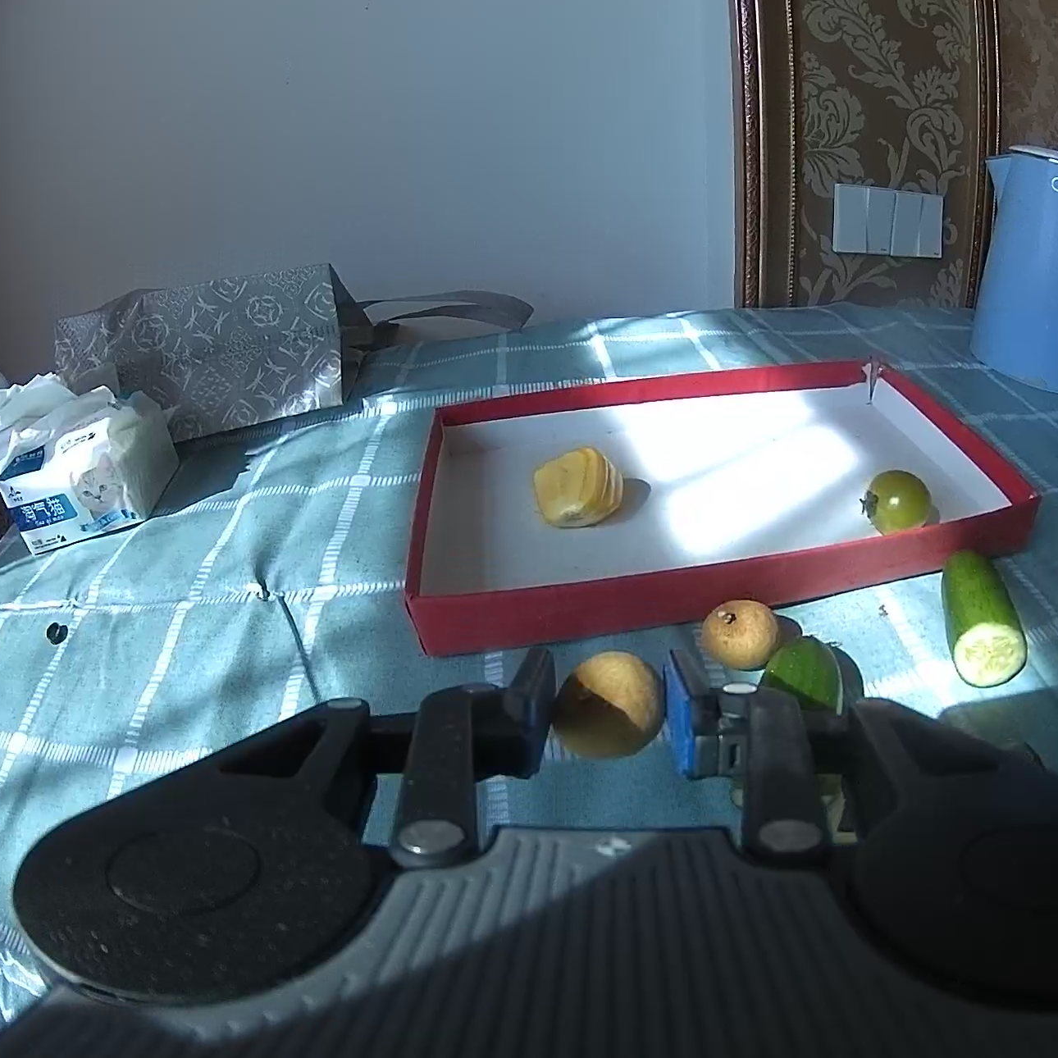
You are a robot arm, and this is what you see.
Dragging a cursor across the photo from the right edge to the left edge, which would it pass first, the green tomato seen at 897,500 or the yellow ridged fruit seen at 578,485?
the green tomato
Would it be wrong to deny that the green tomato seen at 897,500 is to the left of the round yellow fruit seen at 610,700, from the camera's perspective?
no
